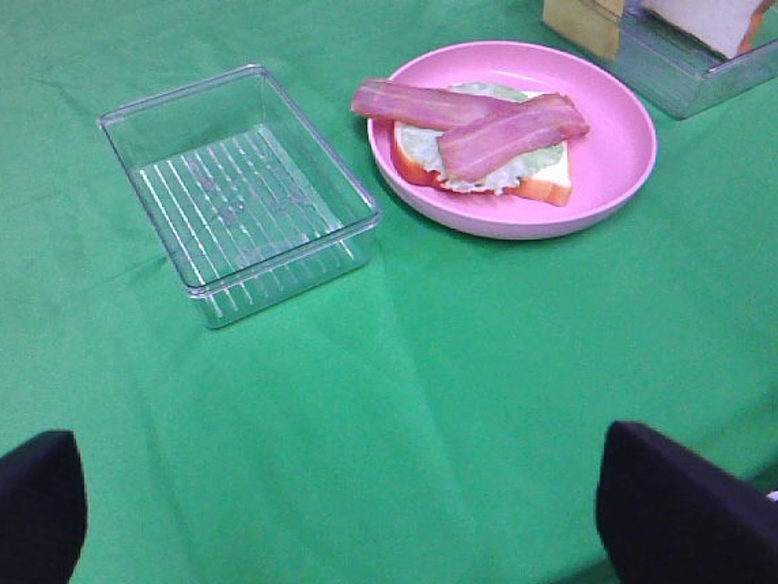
What's the depth to the bacon strip near [474, 149]? Approximately 18.8 inches.
In the wrist view, how should the gripper be shifted to sit in line with the bacon strip near [474, 149]? 3.9 inches to the right; 0.1 inches up.
